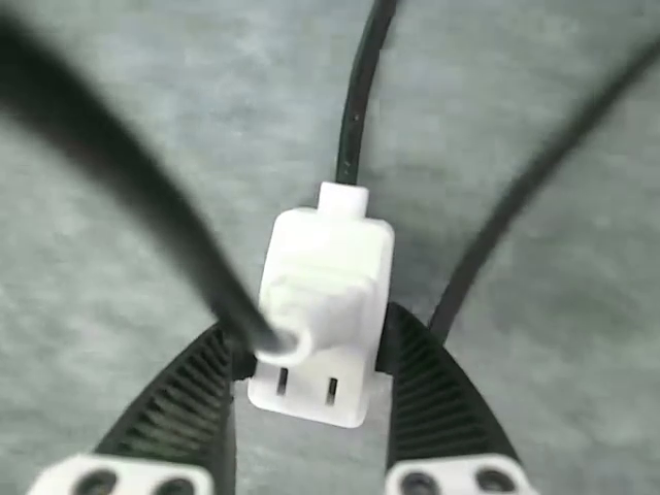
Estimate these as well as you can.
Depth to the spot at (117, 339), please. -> 0.135 metres
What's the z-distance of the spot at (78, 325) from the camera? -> 0.134 metres
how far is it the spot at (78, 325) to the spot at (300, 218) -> 0.076 metres
